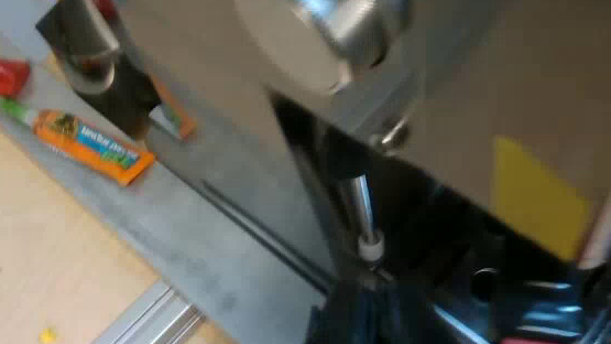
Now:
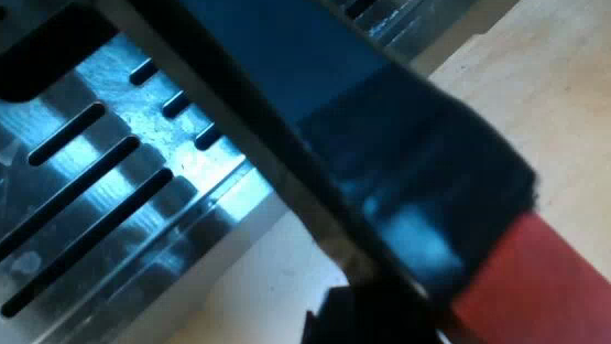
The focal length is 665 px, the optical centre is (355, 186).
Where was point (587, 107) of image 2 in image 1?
out of view
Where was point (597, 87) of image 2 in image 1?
out of view
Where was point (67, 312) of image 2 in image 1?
[596, 325]
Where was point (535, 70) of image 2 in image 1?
out of view
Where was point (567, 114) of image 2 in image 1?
out of view
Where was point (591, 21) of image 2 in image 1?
out of view
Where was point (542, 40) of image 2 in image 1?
out of view
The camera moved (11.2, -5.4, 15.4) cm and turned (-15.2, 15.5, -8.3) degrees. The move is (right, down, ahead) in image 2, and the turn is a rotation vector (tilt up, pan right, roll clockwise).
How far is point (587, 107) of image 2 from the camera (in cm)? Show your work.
Match in image 1: out of view, so can't triangulate
Depth ≈ 33.2 cm
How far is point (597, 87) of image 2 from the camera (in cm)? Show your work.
Match in image 1: out of view, so can't triangulate
Depth ≈ 33.6 cm
